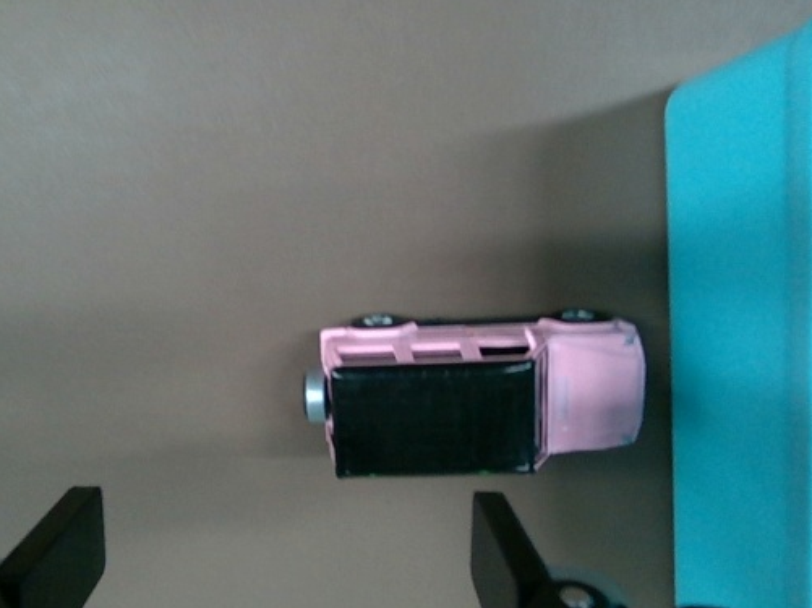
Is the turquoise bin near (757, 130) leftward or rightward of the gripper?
From what I can see, right.
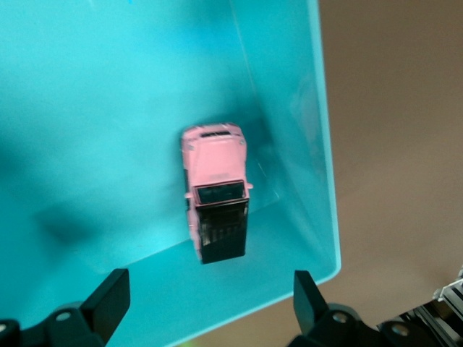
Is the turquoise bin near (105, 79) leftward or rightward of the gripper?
From what I can see, left.
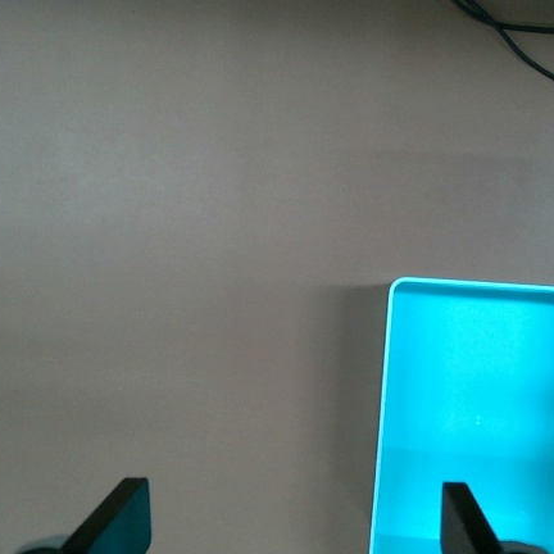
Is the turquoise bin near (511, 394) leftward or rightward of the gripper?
From what I can see, right.
